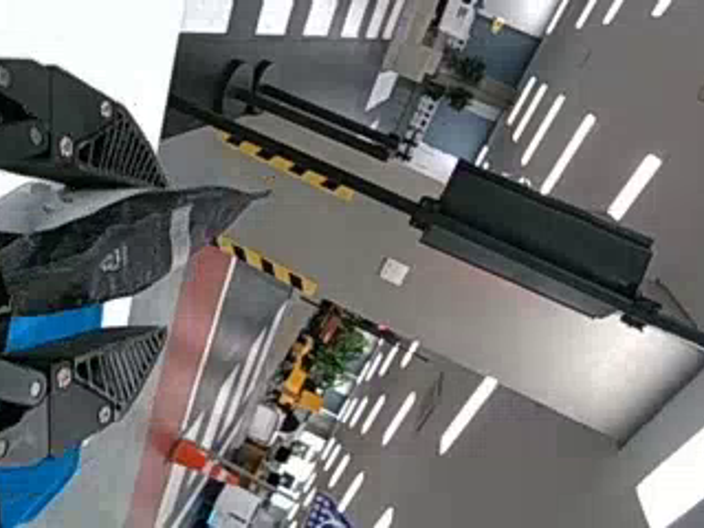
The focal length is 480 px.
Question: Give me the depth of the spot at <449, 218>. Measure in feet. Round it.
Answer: 5

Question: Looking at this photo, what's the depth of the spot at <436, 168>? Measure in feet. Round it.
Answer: 42

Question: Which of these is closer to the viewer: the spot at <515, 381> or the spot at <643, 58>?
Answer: spot at <515, 381>

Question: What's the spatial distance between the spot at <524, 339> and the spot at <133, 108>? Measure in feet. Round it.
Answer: 8

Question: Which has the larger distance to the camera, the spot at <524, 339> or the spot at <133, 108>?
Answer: spot at <524, 339>

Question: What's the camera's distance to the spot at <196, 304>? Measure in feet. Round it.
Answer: 11

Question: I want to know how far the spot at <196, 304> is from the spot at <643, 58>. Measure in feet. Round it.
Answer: 17

